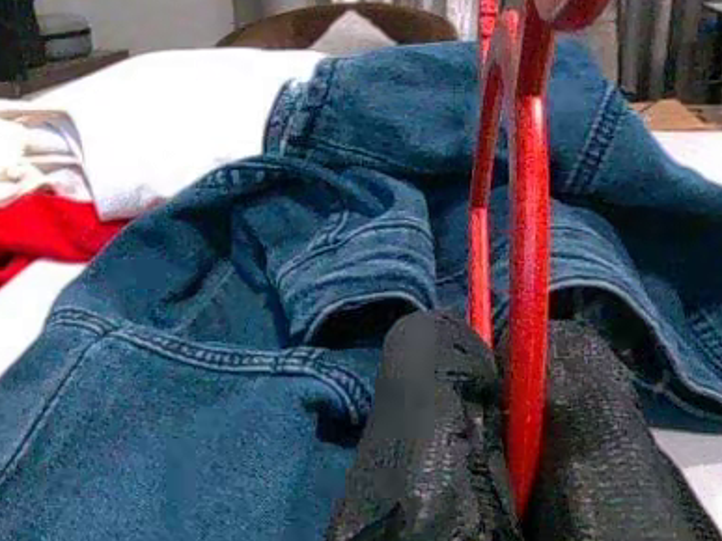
- Please identify which of the point at 560,10 and the point at 40,310 is nearest the camera. Reply in plain English.
- The point at 560,10 is nearer.
- How far off is the point at 112,293 from whoever took this picture? (in cm) Reply in plain English.
- Roughly 31.3 cm from the viewpoint.
- Quick sanity check: the point at 260,267 more than 20 cm out from the camera? (Y/N)
- Y
- Give me the depth of the point at 170,487. (in cm) Reply in plain English.
- Looks like 23.7 cm.
